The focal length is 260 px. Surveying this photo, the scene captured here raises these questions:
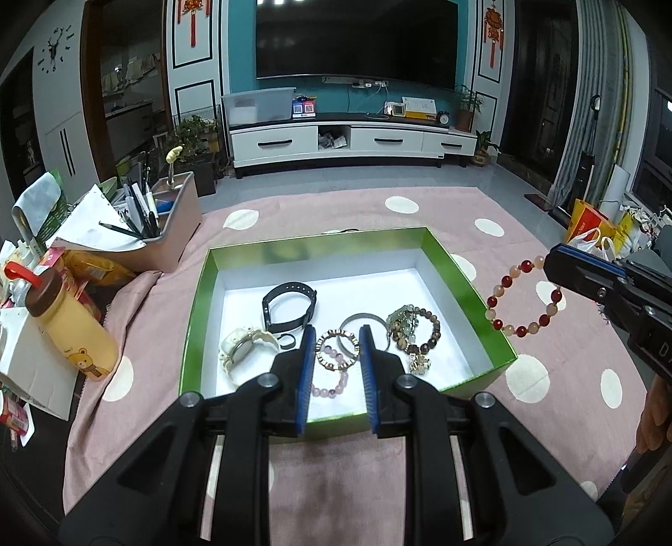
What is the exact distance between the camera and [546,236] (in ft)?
4.28

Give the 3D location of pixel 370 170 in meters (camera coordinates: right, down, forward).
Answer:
(0.257, -0.710, 1.819)

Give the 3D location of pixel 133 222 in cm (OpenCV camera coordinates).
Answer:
(-31.9, -6.8, 31.0)

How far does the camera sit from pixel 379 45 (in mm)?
1422

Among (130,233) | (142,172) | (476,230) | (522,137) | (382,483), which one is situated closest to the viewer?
(382,483)

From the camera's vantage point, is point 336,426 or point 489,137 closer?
point 336,426

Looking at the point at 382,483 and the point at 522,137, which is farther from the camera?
the point at 522,137

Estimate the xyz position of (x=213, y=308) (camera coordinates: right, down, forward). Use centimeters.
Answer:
(-13.7, 4.7, 26.3)

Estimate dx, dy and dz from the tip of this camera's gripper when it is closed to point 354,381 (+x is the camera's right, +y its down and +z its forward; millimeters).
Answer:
(19, 79, 107)

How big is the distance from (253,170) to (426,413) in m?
1.91

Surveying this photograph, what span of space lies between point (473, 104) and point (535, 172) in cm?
92.3

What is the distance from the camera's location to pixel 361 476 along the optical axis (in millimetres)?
166

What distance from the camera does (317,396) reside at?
0.22 metres

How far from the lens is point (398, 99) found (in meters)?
1.80

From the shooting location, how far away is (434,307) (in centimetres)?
30.9

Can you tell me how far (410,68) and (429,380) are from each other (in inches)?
88.32

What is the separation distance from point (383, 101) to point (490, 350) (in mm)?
2165

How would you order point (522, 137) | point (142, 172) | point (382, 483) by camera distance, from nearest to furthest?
point (382, 483) → point (142, 172) → point (522, 137)

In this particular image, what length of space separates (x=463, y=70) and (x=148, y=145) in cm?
387.0

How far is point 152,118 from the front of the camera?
8.100ft

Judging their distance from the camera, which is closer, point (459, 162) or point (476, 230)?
point (476, 230)

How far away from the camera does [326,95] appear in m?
1.70

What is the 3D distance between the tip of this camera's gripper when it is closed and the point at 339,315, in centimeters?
17.2

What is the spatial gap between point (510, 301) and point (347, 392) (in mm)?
273

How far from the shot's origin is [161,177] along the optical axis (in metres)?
1.31

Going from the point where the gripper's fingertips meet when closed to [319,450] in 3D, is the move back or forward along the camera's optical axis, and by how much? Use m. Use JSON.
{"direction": "forward", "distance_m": 0.053}

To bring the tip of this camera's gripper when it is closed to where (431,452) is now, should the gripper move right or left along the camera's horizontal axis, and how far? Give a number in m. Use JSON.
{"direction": "right", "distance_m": 0.024}
